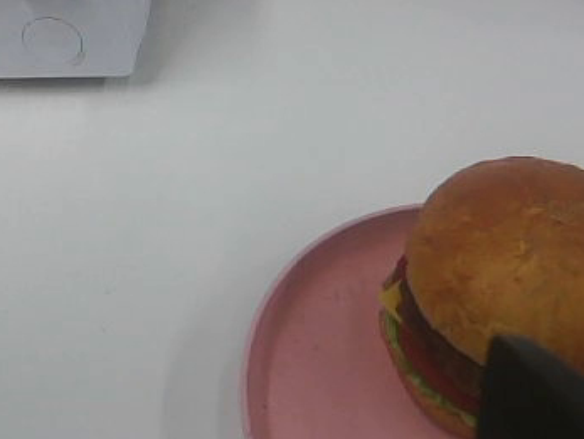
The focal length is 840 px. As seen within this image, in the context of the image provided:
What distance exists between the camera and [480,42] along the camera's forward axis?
0.550 meters

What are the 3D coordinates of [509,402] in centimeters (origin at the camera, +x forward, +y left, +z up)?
(12.0, -2.9, -2.5)

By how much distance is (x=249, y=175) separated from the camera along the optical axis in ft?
1.545

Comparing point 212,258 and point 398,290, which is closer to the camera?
point 398,290

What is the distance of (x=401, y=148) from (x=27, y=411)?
0.246 metres

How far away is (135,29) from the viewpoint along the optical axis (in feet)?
1.654

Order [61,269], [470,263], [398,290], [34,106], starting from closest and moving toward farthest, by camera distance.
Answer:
[470,263]
[398,290]
[61,269]
[34,106]

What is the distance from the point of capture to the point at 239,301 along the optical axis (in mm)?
414

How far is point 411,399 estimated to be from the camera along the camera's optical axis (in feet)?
1.245

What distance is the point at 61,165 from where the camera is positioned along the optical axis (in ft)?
1.562

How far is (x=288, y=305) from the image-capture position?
0.402 m

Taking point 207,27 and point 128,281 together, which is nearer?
point 128,281

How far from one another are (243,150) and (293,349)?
0.136m

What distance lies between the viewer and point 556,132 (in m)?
0.495

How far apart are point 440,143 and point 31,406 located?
263 millimetres

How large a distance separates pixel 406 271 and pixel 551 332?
8.1cm

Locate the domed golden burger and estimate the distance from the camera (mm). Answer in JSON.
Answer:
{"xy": [536, 269], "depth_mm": 309}

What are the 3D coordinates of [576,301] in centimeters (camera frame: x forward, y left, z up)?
(30.3, -9.7, -2.8)
